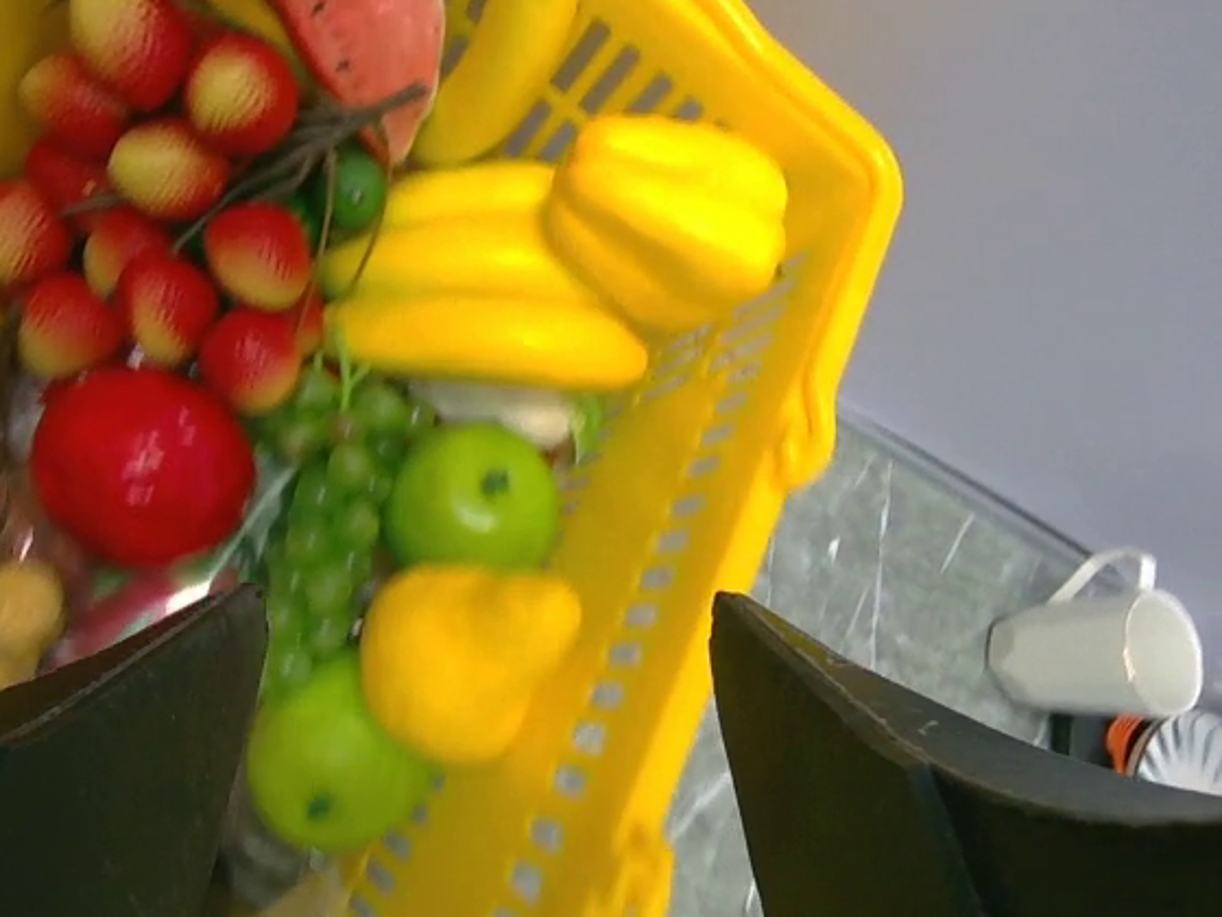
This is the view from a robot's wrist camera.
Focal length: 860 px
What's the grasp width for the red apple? I'd estimate 7.5 cm.
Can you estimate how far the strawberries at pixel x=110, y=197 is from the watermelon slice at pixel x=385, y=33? It comes to 12.3 cm.
